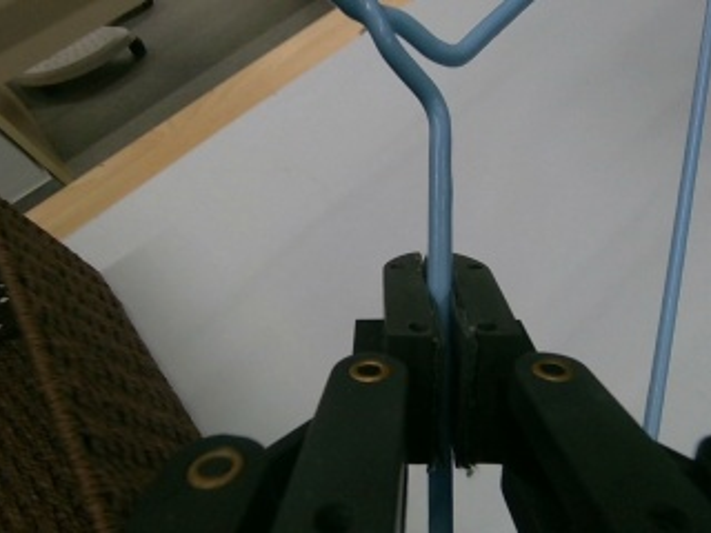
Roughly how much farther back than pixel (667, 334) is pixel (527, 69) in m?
0.139 metres
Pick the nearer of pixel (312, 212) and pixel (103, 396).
pixel (103, 396)
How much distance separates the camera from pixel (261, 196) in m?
0.401 metres
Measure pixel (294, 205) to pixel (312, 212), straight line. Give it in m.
0.018 metres
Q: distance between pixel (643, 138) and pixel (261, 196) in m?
0.298 metres
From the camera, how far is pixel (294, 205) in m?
0.388 metres
